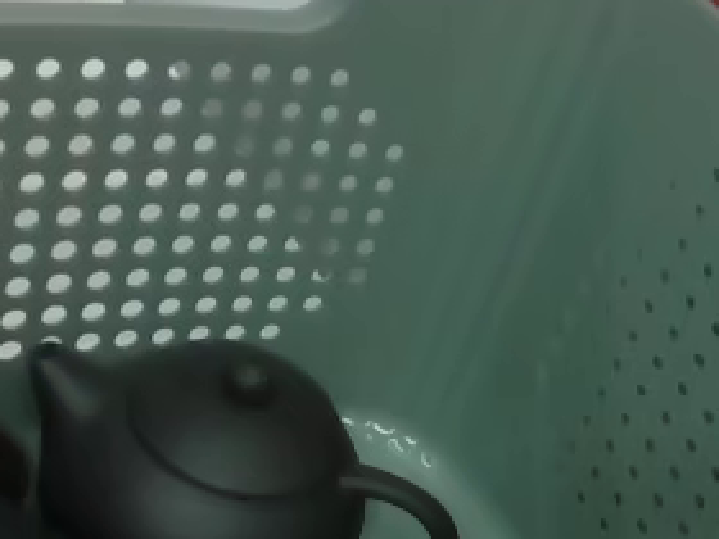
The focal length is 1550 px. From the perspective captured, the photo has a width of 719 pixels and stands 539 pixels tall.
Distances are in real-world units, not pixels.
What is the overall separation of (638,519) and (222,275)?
125 millimetres

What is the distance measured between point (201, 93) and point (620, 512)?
153 millimetres

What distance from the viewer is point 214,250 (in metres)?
0.40

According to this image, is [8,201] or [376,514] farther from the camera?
[376,514]

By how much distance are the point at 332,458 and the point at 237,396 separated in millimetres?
28

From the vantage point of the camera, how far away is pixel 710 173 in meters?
0.36

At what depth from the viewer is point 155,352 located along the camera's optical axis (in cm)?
40.3

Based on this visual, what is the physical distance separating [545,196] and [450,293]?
0.04 metres

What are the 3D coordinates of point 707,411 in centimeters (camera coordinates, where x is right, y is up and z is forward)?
(8.5, -3.5, 37.5)

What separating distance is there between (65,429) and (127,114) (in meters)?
0.08

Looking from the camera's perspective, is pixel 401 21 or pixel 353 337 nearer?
pixel 401 21

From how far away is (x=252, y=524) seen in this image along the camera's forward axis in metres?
0.37

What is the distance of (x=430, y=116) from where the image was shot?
39.3 cm

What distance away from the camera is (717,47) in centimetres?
35.7

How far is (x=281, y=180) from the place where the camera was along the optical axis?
393 millimetres

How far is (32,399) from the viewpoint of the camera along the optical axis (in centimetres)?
40.0

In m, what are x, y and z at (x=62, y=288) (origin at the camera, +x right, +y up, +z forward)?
(-0.071, -0.005, 0.386)

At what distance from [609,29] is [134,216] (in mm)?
123

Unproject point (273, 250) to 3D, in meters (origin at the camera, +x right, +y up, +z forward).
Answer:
(-0.022, 0.005, 0.405)

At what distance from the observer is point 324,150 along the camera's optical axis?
39.2 centimetres
